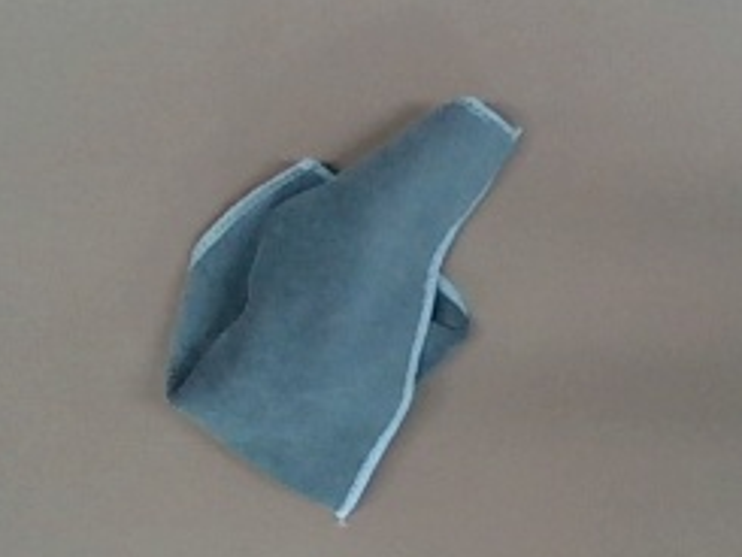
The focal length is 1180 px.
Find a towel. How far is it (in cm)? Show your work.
Location: (322, 313)
Edges: (231, 446), (452, 102)
Apparent size = √((452 - 231)² + (446 - 102)²) = 409 px
Actual size ≈ 20.4 cm
Depth = focal length × actual size / apparent size = 1180 × 20.4 / 409 = 58.9 cm
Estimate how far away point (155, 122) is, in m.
0.548
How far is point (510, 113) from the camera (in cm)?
55.8
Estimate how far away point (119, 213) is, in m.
0.560
